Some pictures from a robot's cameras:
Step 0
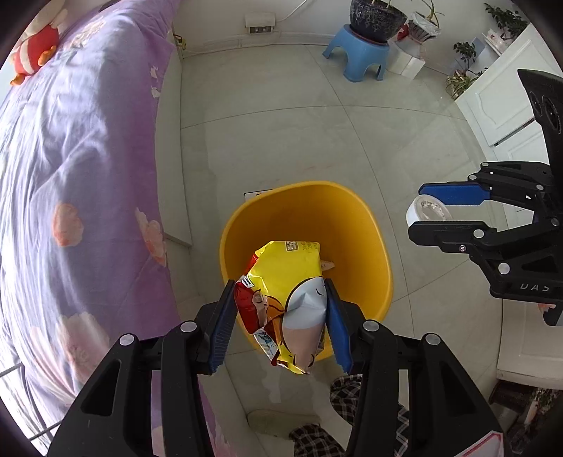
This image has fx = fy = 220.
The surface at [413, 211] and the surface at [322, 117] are seventy-five centimetres apart.
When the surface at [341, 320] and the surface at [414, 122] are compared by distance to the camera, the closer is the surface at [341, 320].
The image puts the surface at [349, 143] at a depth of seventy-three centimetres.
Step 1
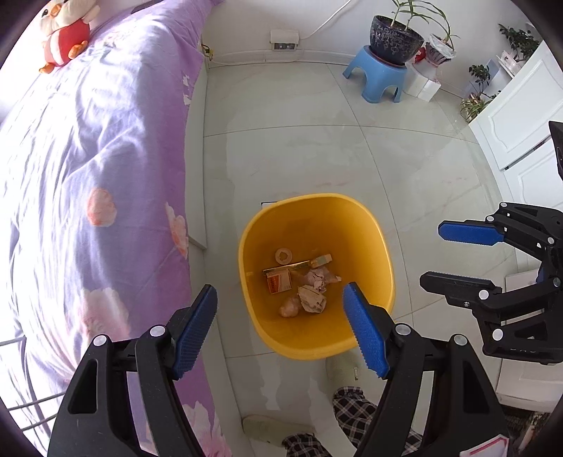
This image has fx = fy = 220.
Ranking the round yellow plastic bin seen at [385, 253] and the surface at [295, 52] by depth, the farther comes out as the surface at [295, 52].
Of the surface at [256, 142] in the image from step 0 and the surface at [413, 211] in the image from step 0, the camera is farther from the surface at [256, 142] in the image from step 0.
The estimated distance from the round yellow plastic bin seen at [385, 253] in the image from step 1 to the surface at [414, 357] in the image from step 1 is twenty-six centimetres.
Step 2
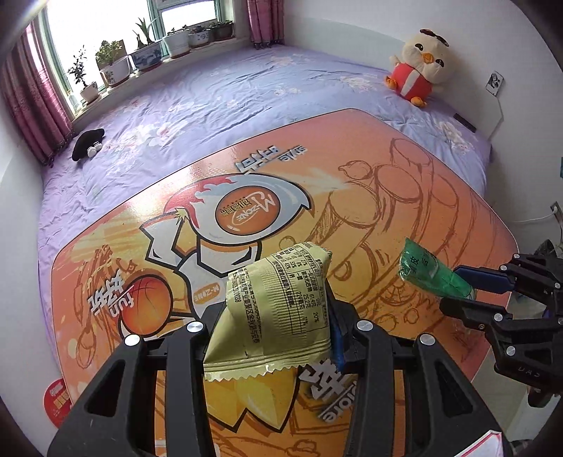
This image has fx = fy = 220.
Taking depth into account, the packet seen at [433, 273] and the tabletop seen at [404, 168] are seventeen centimetres apart.
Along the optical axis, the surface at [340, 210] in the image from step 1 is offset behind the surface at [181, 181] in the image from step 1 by five centimetres.
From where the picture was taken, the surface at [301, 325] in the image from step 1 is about thirty-eight centimetres away.
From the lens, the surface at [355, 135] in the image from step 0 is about seventy-five centimetres away.
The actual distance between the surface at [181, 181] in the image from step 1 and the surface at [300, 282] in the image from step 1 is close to thirty-two centimetres.
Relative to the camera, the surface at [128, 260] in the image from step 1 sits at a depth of eighteen centimetres.
